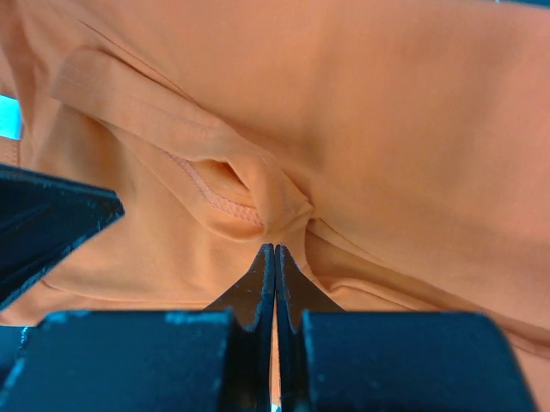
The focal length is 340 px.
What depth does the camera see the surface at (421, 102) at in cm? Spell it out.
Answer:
fourteen centimetres
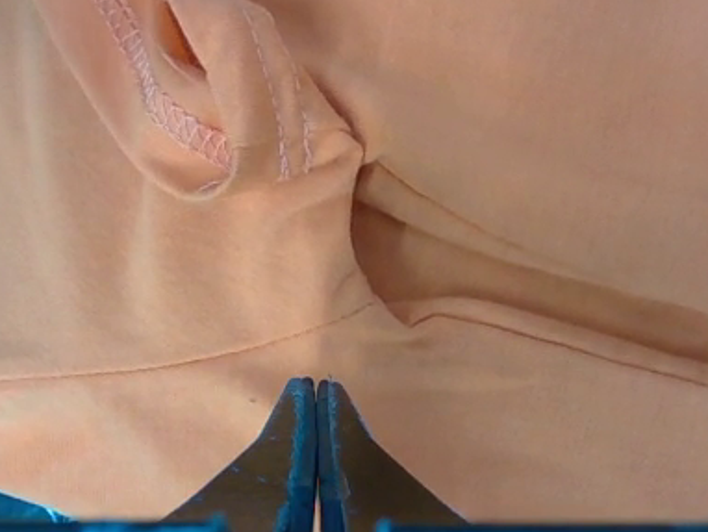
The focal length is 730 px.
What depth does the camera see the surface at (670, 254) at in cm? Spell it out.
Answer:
fifteen centimetres
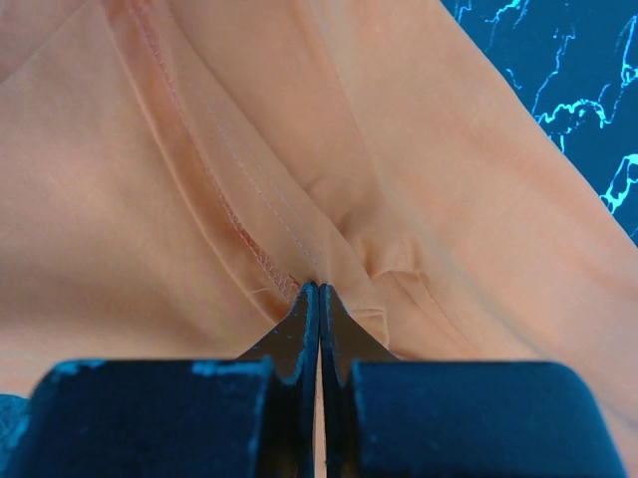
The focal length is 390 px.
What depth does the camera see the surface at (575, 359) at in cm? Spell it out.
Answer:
twenty-four centimetres
